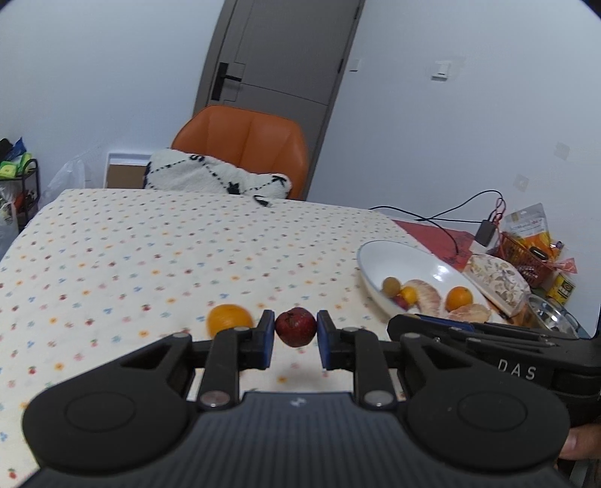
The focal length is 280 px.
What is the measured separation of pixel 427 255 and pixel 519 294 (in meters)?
0.196

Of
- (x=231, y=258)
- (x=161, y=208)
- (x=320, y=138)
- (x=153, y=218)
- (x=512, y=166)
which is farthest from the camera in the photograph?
(x=320, y=138)

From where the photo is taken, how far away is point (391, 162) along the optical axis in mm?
1261

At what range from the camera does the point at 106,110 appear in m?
1.153

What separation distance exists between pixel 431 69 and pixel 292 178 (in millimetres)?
877

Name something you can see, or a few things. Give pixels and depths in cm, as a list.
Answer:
- tablecloth (150,255): 28.8 cm
- dark red fruit (295,326): 13.7 cm

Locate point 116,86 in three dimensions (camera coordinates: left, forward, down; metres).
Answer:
(1.009, 1.108, -0.913)

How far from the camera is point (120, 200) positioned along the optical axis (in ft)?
1.261

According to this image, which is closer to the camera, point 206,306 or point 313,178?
point 206,306

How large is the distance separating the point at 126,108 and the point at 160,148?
332 mm

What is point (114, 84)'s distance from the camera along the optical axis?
109.4 cm

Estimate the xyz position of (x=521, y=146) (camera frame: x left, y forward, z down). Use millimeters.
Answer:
(-766, 672, -355)

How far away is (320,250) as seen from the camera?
412 millimetres

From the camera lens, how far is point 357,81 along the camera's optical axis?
57.56 inches

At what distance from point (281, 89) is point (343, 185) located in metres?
0.714

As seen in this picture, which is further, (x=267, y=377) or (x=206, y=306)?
(x=206, y=306)

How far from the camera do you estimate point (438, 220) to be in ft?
3.373

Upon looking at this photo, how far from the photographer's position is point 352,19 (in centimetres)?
136.9
